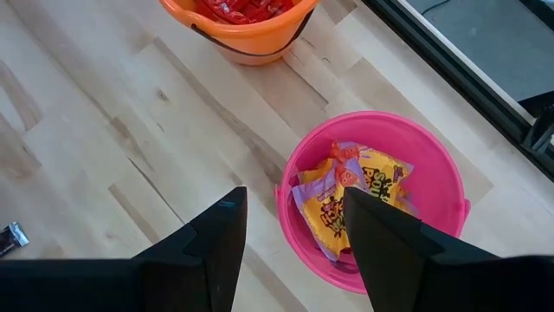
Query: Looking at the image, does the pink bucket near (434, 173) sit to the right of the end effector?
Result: Yes.
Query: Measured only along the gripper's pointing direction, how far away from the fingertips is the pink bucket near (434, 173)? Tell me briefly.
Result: Around 12.8cm to go.
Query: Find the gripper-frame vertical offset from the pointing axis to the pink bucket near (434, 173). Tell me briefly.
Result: The gripper should go 4.7cm down.
